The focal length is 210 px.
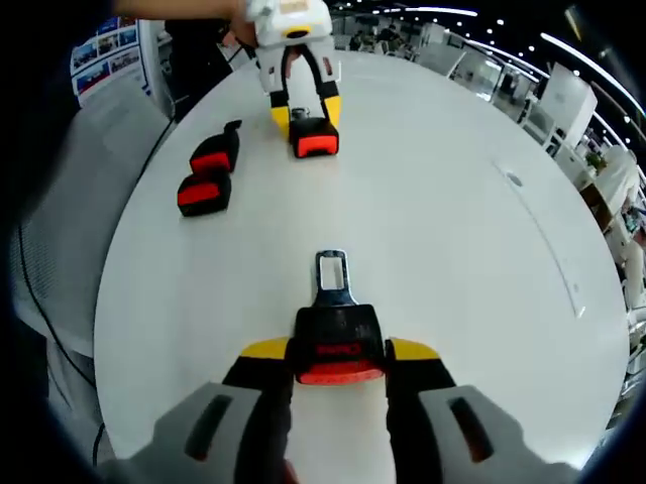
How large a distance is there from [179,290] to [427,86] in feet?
2.840

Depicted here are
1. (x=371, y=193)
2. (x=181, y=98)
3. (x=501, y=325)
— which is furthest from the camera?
(x=181, y=98)

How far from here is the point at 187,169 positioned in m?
0.220

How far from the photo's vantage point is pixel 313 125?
22.0cm

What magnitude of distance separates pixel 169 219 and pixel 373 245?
0.675 feet

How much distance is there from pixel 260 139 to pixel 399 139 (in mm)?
193

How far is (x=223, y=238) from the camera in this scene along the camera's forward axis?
0.166 meters

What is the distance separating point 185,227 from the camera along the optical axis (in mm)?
171

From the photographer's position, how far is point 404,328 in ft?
0.439

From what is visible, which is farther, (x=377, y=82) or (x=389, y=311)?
(x=377, y=82)

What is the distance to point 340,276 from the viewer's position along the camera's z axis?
6.00 inches

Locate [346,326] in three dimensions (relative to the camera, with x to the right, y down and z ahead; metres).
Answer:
(0.009, 0.044, 0.113)

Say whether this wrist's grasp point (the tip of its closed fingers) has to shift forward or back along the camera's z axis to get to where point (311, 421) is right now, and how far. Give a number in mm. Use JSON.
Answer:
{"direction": "back", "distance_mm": 27}

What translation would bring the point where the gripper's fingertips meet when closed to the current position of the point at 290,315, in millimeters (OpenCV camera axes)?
(-31, -16, 11)

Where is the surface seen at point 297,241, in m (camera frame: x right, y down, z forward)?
(-0.026, -0.004, 0.168)

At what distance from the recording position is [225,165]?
0.641 feet

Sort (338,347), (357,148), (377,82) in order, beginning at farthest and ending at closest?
1. (377,82)
2. (357,148)
3. (338,347)

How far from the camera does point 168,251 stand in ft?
0.514

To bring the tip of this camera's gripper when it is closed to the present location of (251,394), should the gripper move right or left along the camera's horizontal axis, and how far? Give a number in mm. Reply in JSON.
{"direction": "left", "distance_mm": 31}

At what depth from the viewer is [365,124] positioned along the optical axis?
0.286 m

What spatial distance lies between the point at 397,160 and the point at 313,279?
0.179 m

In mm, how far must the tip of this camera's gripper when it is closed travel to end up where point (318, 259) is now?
62

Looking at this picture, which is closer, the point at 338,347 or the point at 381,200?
the point at 338,347

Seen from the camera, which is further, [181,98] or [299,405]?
[181,98]

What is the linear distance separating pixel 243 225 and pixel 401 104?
1.351ft

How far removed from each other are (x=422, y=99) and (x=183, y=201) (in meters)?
0.563

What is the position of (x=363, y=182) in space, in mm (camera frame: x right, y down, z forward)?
(35, -66, 209)
